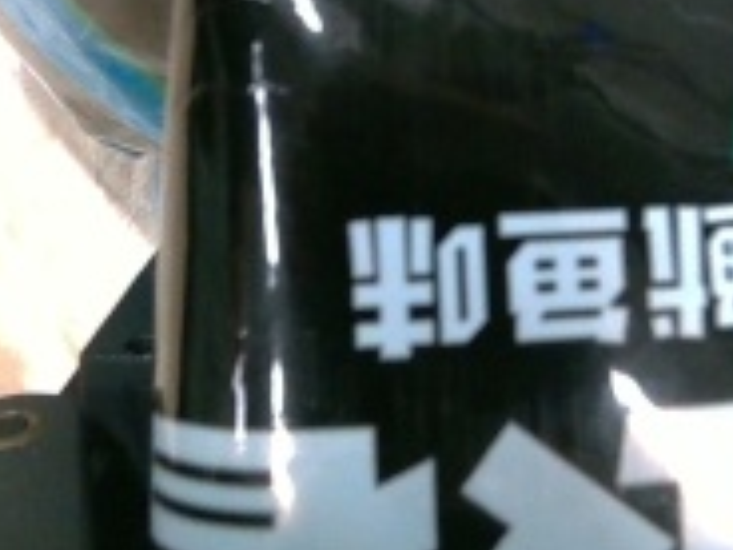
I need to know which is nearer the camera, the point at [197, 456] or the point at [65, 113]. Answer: Going with the point at [197, 456].
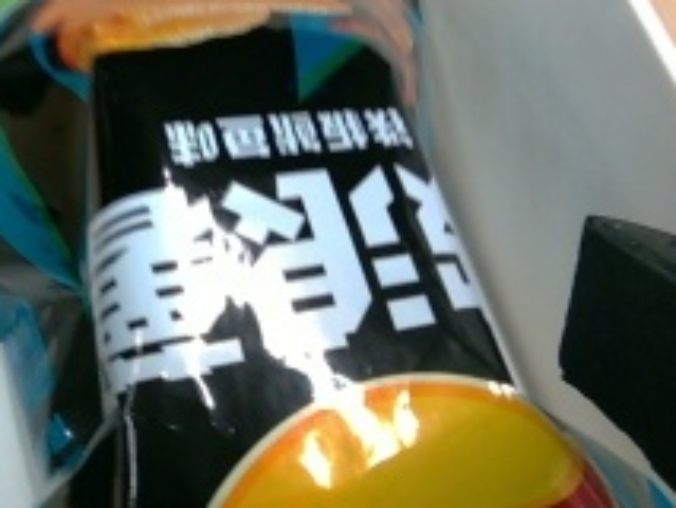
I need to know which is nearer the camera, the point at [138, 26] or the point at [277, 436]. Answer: Going with the point at [277, 436].
